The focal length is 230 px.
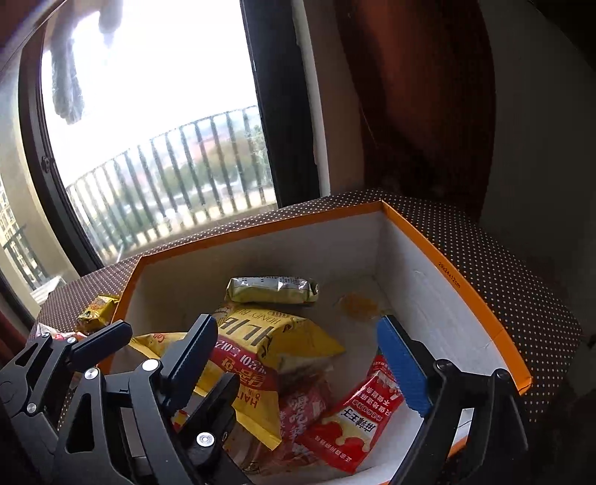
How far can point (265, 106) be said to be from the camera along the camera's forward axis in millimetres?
502

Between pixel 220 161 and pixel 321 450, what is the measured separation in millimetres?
683

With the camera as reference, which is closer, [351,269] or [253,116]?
[351,269]

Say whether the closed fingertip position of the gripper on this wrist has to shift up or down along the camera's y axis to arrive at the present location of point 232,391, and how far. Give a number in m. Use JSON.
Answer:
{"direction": "down", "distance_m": 0.027}

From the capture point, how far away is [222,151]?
588mm

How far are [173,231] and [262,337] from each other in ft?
2.226

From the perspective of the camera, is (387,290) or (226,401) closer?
(226,401)

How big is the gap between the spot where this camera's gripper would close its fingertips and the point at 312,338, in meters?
0.067

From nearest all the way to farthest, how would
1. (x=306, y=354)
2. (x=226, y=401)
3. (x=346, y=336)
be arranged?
(x=226, y=401) < (x=306, y=354) < (x=346, y=336)

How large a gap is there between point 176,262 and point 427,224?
43.3 cm

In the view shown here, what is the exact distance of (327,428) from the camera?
0.150 meters

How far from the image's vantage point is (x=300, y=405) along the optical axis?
6.18 inches

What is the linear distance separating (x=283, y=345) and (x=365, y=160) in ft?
1.706

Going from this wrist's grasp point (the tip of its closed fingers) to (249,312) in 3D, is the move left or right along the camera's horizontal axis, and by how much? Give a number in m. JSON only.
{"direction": "left", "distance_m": 0.040}

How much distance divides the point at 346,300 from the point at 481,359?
0.178 meters

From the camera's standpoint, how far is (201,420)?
6.8cm

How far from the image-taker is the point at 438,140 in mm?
348

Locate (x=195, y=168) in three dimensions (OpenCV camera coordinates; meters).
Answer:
(-0.299, -0.257, 0.594)

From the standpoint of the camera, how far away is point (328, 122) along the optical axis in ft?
1.514

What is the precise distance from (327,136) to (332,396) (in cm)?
50.7

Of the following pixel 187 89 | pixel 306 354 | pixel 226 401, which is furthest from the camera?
pixel 187 89

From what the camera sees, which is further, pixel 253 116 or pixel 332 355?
pixel 253 116

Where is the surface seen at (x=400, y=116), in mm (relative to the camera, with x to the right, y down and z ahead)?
(199, -271, 353)

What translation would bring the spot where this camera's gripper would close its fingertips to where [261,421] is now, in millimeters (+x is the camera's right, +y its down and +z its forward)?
(-22, 59, -22)

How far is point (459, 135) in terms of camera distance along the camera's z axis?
1.080 feet

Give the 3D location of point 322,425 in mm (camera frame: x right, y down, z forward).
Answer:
(20, 140, 153)

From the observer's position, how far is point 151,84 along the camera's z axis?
0.392m
